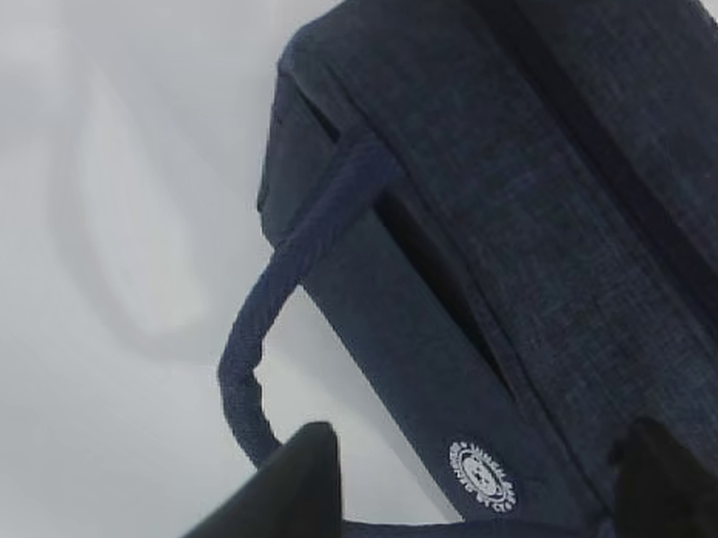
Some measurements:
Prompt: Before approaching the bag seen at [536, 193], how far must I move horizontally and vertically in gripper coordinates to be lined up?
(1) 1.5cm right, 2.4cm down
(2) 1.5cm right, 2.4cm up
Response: (2) 1.5cm right, 2.4cm up

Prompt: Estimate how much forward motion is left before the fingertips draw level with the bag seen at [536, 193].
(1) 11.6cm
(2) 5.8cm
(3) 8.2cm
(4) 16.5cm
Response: (3) 8.2cm

